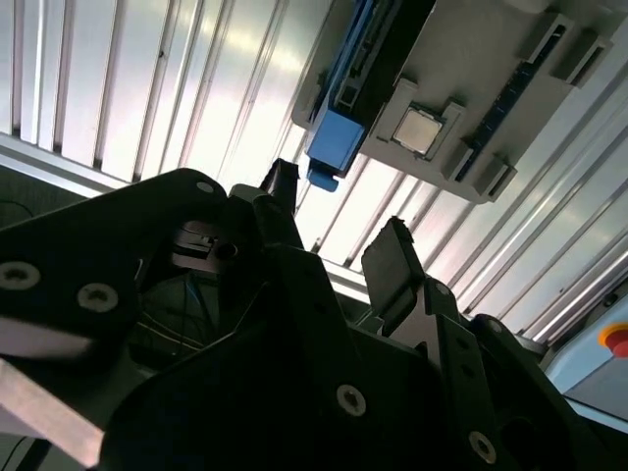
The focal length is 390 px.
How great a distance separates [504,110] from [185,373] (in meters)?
0.332

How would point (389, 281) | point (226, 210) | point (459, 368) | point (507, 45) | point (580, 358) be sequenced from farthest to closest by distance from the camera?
1. point (580, 358)
2. point (507, 45)
3. point (389, 281)
4. point (226, 210)
5. point (459, 368)

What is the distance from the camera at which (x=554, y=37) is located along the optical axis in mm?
285

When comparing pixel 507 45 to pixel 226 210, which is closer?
pixel 226 210

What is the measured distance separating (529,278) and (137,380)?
0.461 m

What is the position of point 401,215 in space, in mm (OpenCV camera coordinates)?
(92, -19, 402)

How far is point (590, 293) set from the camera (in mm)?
441

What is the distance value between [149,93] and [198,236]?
30.7cm

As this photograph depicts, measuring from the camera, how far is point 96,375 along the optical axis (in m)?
0.062

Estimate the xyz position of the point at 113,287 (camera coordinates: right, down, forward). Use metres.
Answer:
(-0.034, 0.009, 0.067)

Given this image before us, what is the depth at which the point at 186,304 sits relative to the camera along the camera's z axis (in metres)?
1.509

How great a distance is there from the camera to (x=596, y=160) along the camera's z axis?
0.361 metres

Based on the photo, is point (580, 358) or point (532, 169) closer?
point (532, 169)

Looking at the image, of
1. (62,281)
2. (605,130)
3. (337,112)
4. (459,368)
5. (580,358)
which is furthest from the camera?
(580,358)

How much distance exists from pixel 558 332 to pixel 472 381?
19.19 inches

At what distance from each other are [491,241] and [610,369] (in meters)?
0.224

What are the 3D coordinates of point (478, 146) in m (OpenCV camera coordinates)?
(0.142, -0.074, 0.332)

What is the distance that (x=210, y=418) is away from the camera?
0.060 m

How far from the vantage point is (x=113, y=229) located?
0.258 feet

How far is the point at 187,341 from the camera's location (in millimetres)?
1621

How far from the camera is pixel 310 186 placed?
0.391m

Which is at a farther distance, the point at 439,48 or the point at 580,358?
the point at 580,358

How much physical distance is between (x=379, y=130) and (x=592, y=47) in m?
0.167
